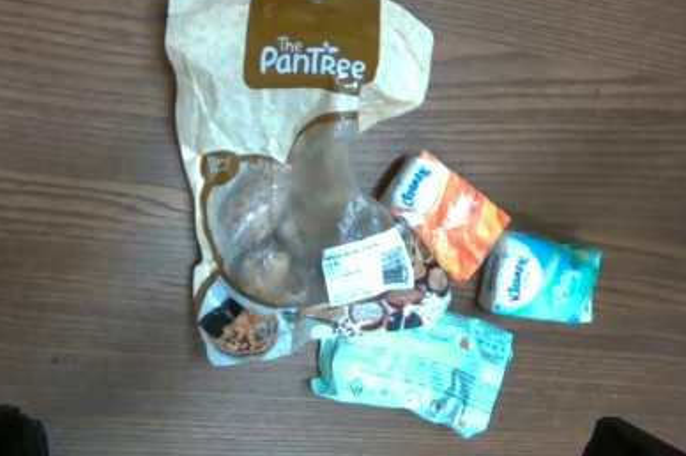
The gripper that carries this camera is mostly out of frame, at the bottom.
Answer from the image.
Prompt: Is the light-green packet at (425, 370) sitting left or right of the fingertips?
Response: Right

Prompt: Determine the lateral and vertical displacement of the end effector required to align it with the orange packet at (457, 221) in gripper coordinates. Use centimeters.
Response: Right: 9.1 centimeters, down: 7.3 centimeters

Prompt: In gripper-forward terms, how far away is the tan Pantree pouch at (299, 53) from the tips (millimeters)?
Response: 227 millimeters

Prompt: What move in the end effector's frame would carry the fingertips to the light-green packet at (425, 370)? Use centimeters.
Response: Right: 7.1 centimeters, down: 15.1 centimeters, forward: 20.4 centimeters

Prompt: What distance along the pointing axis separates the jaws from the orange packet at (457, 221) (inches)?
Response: 9.8 inches

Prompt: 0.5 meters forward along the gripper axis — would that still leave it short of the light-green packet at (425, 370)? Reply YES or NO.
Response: NO

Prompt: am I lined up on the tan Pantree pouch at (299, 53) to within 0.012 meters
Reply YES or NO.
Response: NO

